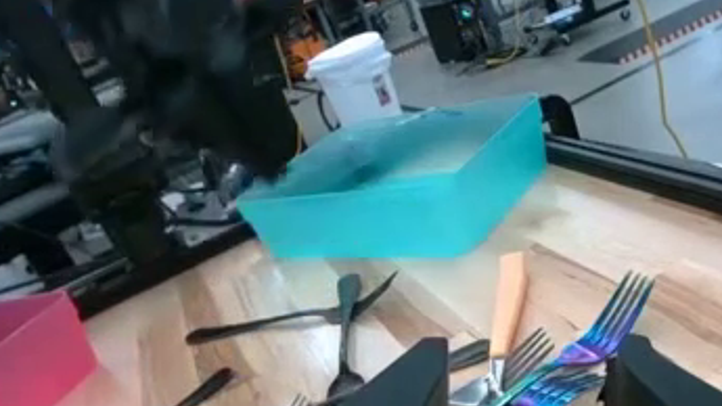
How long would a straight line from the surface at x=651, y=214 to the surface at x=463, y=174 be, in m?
0.144 m.
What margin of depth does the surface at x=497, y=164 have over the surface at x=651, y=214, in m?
0.083 m.
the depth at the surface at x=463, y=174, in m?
0.517 m.
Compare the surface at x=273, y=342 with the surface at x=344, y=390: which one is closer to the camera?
The surface at x=344, y=390.
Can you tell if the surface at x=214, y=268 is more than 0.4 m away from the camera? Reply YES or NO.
YES.
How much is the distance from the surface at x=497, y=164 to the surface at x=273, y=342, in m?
0.229 m.
